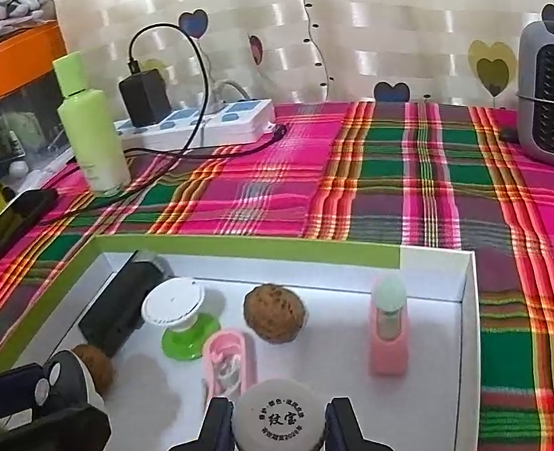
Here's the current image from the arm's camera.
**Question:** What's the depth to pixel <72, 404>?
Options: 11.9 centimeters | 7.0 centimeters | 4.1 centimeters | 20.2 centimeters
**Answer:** 11.9 centimeters

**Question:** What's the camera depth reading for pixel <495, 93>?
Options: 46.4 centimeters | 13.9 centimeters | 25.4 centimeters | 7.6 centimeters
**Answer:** 46.4 centimeters

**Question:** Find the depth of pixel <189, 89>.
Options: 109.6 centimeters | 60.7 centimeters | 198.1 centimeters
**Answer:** 60.7 centimeters

